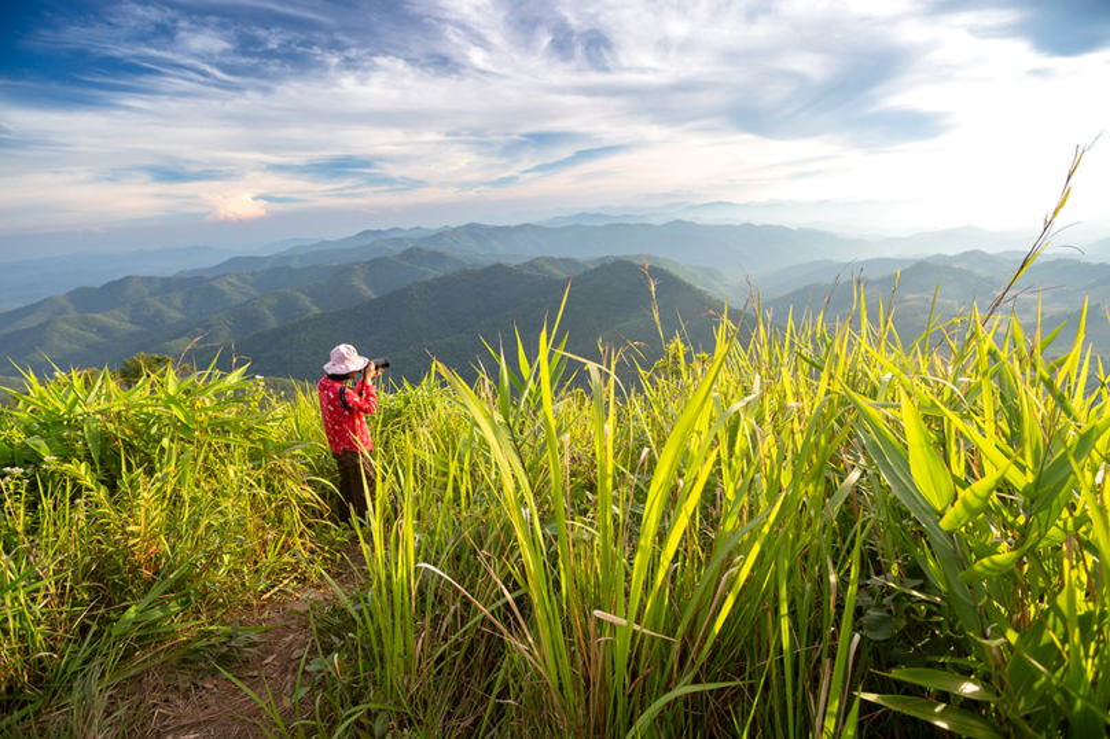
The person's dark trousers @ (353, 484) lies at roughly 499.1 cm from the camera.
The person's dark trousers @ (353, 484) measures 30.3 cm across.
